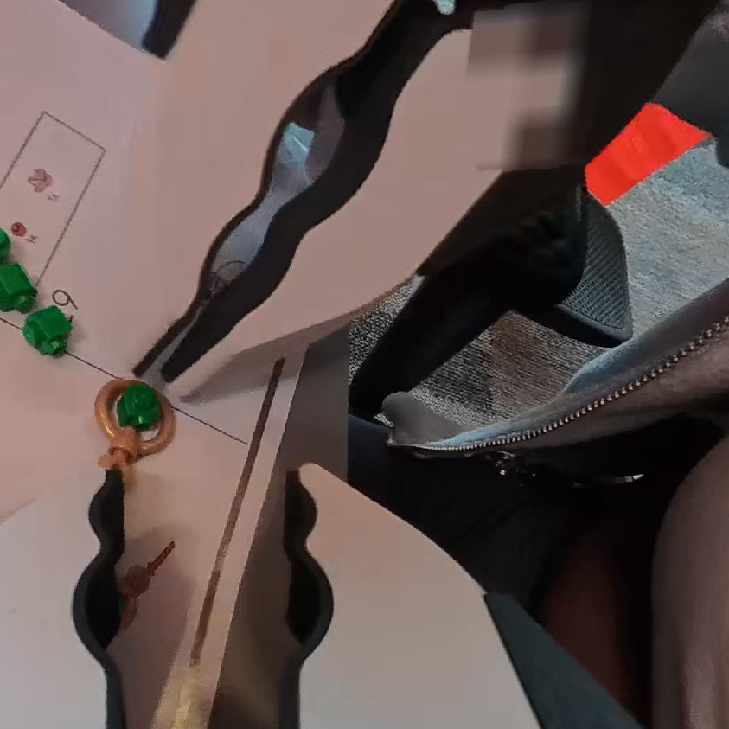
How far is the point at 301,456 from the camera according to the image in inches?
7.04

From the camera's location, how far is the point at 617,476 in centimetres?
29.3

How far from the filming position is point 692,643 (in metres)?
0.19

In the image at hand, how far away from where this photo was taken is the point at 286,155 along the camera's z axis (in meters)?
0.22

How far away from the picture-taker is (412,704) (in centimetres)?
7.4

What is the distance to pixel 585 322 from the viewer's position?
41.4 centimetres

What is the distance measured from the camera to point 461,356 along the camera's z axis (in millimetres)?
1357
